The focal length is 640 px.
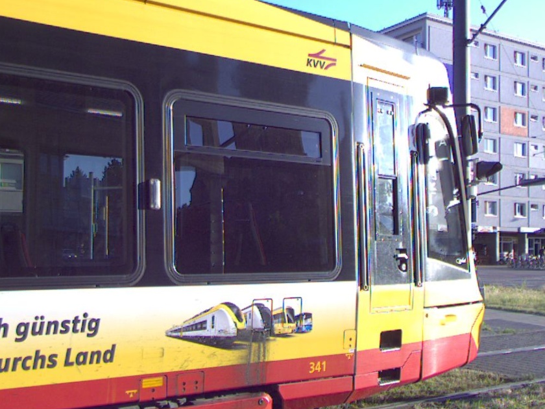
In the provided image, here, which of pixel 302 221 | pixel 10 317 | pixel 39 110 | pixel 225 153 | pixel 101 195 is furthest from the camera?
pixel 39 110

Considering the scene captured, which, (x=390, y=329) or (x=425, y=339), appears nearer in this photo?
(x=390, y=329)

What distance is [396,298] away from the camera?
220 inches

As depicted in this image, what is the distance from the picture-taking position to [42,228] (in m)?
6.09

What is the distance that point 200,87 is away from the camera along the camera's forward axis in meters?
4.30

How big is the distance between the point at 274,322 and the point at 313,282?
47cm

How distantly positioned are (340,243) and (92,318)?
2130mm

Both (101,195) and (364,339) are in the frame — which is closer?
(101,195)

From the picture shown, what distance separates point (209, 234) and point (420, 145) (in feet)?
8.88

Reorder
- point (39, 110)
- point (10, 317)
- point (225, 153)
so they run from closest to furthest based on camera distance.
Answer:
point (10, 317), point (225, 153), point (39, 110)

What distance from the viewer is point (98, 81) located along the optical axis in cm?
398

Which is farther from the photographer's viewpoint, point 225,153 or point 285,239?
point 285,239

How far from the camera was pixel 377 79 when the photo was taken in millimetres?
5612

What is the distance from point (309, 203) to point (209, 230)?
0.85 m

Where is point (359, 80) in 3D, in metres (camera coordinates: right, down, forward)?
(0.70, -0.97, 5.38)

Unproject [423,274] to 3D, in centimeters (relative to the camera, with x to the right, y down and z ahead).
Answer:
(134, 61, 589)

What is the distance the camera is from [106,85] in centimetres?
404

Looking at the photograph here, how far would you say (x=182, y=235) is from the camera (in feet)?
16.6

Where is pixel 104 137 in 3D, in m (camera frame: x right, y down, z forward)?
(-1.06, -0.40, 3.95)

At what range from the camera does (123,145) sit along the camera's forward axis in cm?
411

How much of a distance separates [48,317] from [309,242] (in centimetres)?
219

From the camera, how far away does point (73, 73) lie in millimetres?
3955

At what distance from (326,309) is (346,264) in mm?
409
